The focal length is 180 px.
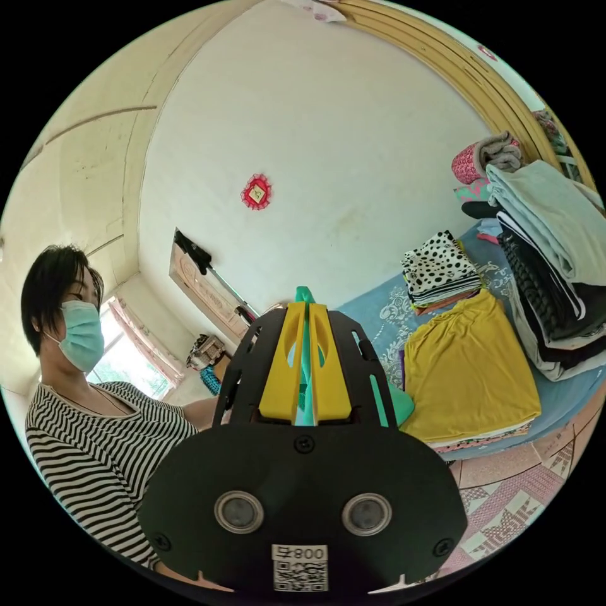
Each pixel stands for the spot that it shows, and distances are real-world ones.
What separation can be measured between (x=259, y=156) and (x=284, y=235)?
920 mm

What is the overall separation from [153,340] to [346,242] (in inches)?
211.14

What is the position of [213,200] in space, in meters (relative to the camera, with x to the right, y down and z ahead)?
(-1.225, -1.428, 1.889)

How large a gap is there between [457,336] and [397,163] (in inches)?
55.35

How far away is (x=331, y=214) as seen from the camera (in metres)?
1.56

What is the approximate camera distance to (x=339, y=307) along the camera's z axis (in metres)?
2.04

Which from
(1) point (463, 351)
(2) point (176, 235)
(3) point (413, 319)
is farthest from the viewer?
(2) point (176, 235)

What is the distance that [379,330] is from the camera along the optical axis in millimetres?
1275

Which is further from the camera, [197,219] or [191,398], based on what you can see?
[191,398]

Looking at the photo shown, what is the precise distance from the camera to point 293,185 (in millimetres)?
1505

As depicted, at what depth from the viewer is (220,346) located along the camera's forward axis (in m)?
4.02

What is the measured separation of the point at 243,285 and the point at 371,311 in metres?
1.95

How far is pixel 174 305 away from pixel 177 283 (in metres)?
1.11

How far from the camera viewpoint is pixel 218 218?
79.98 inches

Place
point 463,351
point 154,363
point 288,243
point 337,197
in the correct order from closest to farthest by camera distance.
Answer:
point 463,351 < point 337,197 < point 288,243 < point 154,363

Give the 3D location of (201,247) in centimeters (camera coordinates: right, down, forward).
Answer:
(-170.2, -99.4, 248.0)

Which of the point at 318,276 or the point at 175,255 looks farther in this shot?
the point at 175,255

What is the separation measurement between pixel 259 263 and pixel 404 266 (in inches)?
69.30

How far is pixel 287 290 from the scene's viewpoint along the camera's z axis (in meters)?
2.35

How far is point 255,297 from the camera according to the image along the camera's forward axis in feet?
8.80

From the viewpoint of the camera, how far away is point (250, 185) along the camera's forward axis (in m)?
1.63

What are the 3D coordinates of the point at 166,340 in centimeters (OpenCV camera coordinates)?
(-396.2, 88.2, 405.6)

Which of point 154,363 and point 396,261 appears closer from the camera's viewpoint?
point 396,261
